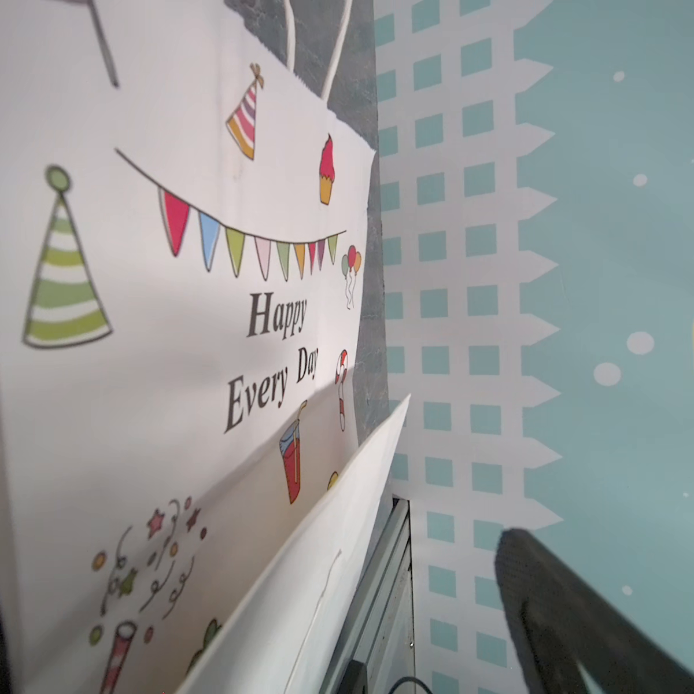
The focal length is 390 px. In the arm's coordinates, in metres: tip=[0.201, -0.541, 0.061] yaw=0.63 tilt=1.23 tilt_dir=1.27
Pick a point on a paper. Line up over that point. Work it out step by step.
Paper: pixel (161, 213)
Going straight down, the gripper lands at: (164, 531)
Offset right in the picture ≈ -0.019 m
Offset up in the picture ≈ 0.082 m
Picture right, in the arm's axes = (cos(yaw), sin(yaw)) = (cos(0.63), sin(0.63)) = (0.808, 0.589)
Picture up, in the arm's axes = (-sin(yaw), cos(yaw)) = (-0.589, 0.808)
Move = offset right · picture right + offset up · picture up = -0.019 · (0.808, 0.589) + 0.082 · (-0.589, 0.808) = (-0.064, 0.055) m
Target = tip + move = (0.201, -0.541) + (-0.064, 0.055) = (0.137, -0.486) m
Length of the move = √((-0.064)² + 0.055²) = 0.084 m
Lined up before the move (within 0.02 m)? 0.084 ≥ 0.02, so no
